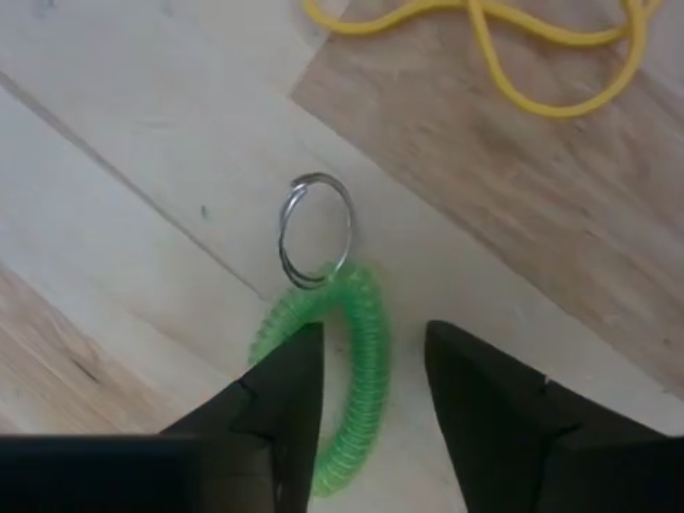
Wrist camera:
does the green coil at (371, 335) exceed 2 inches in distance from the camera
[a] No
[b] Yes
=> b
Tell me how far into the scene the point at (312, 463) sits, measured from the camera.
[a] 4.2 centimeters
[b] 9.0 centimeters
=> b
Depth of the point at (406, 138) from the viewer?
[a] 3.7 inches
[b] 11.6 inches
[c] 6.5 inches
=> a
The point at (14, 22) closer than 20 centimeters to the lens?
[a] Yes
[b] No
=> a
